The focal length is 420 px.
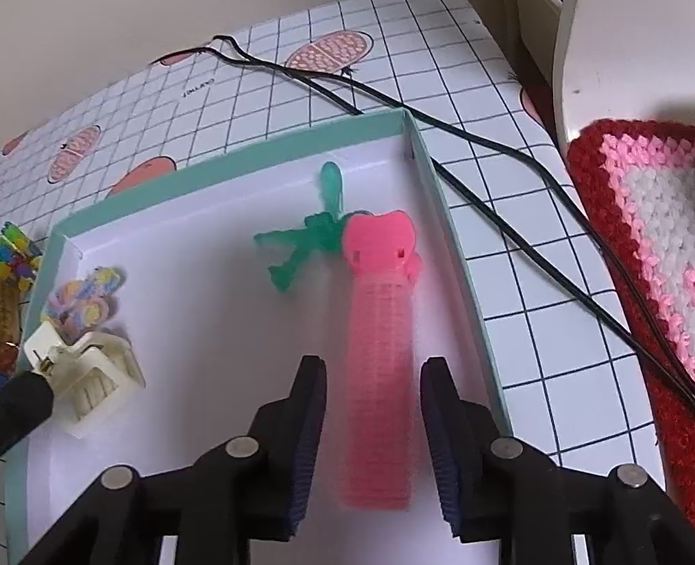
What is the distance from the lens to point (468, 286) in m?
0.137

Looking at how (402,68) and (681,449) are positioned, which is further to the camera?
(402,68)

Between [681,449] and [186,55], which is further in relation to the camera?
[186,55]

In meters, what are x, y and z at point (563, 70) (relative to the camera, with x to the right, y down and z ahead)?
(0.107, -0.105, 0.171)

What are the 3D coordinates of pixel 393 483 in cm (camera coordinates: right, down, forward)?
(1.3, 5.8, 11.0)

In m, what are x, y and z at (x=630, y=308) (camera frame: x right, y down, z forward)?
(0.119, 0.013, 0.149)

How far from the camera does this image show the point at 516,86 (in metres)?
0.220

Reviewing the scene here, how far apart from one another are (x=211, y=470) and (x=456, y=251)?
0.108 meters

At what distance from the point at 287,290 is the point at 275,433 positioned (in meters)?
0.105

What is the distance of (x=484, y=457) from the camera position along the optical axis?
3.06 inches

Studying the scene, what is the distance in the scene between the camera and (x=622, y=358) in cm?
13.7

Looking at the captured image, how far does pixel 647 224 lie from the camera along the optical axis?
0.167m

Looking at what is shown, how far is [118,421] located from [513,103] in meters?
0.271

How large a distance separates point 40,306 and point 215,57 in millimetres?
263

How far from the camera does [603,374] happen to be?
0.450ft

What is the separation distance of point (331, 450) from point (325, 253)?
8.6 centimetres

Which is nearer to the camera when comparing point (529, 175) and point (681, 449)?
point (681, 449)

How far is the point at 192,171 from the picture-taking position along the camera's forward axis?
0.208m

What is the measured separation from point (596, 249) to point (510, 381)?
0.071m

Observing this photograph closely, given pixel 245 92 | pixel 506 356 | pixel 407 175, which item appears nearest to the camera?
pixel 506 356

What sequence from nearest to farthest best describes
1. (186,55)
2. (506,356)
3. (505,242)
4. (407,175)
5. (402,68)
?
1. (506,356)
2. (505,242)
3. (407,175)
4. (402,68)
5. (186,55)

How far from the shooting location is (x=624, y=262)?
16.1 centimetres

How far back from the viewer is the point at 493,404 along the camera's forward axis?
127 millimetres
